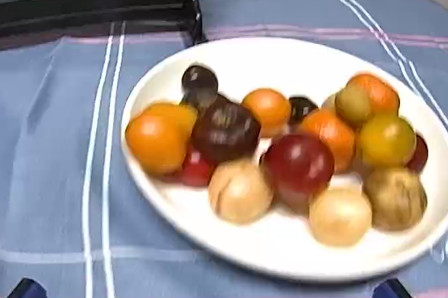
Q1. After rotating the photo 90 degrees clockwise, is the dark fruit seen at (227, 130) lower or higher than the large orange seen at (322, 121)? Answer in JSON.
A1. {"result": "higher"}

Q2. A person stands opposite the camera, facing it. Is 'reach right from the dark fruit seen at (227, 130)' the right advice for getting the large orange seen at (322, 121)? Answer in JSON.
A2. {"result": "no"}

